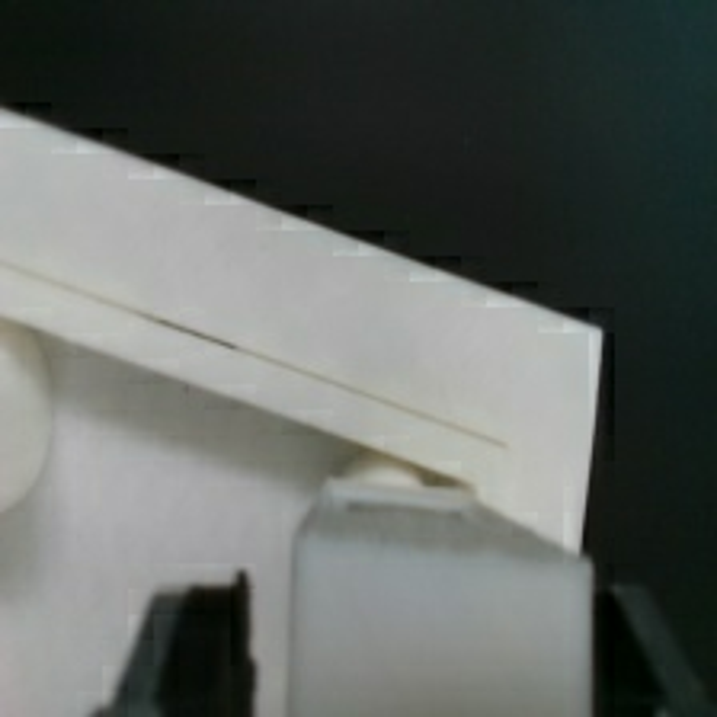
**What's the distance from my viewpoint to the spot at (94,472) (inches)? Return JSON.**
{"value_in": 5.7}

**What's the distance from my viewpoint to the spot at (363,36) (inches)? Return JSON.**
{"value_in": 5.9}

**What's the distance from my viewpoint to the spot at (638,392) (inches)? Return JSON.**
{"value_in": 6.1}

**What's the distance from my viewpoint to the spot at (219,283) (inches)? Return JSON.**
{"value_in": 4.8}

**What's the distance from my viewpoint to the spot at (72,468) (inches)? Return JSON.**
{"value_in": 5.7}

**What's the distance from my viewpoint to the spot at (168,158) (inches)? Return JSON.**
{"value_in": 5.9}

